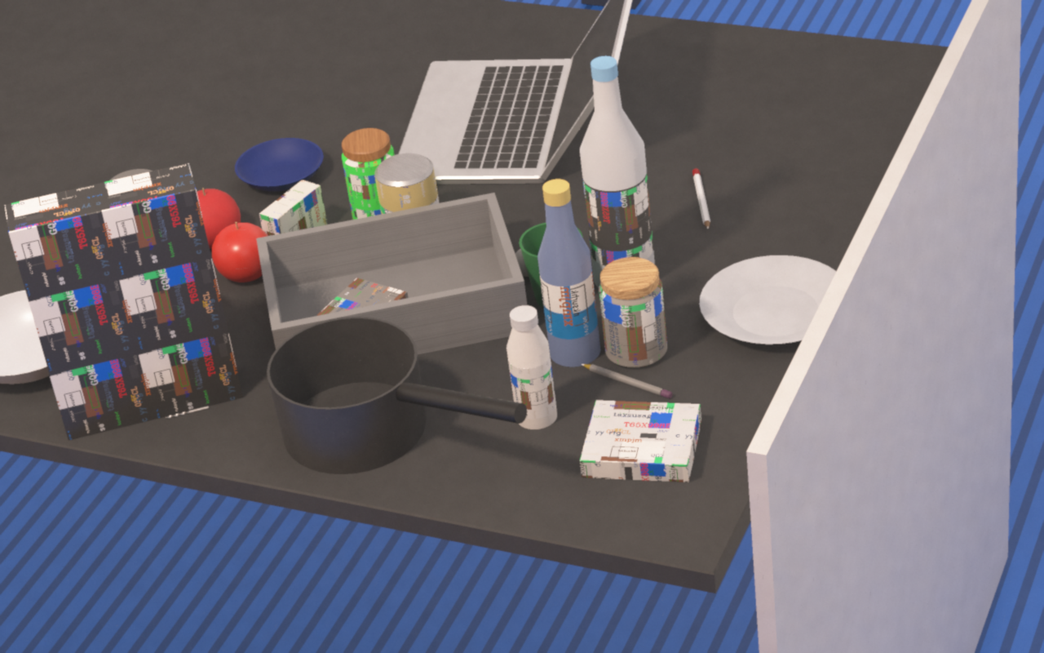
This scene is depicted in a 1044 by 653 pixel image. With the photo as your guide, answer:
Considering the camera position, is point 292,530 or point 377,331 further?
point 292,530

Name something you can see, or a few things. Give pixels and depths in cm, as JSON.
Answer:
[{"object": "bottle", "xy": [567, 282], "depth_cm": 261.3}, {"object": "laptop", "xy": [509, 110], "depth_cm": 314.1}]

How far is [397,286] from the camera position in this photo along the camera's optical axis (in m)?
2.849

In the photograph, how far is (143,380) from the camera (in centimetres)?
265.3

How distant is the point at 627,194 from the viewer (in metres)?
2.706

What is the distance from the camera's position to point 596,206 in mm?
2723

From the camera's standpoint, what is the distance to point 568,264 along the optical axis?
2601 mm

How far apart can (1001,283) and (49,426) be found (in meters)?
1.380

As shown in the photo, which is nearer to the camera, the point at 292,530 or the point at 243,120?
the point at 243,120

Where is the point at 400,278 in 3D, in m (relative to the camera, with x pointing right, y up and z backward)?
(-0.152, 0.059, -2.861)

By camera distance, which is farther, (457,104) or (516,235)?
(457,104)

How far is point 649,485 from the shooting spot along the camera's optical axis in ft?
8.197

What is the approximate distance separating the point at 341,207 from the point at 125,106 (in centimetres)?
45.9

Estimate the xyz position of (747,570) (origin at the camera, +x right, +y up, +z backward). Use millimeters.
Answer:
(366, -397, -3740)

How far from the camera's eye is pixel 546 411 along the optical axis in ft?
8.487

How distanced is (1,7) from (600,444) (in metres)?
1.520

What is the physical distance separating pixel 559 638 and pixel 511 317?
124.3 centimetres

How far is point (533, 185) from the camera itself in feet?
9.863
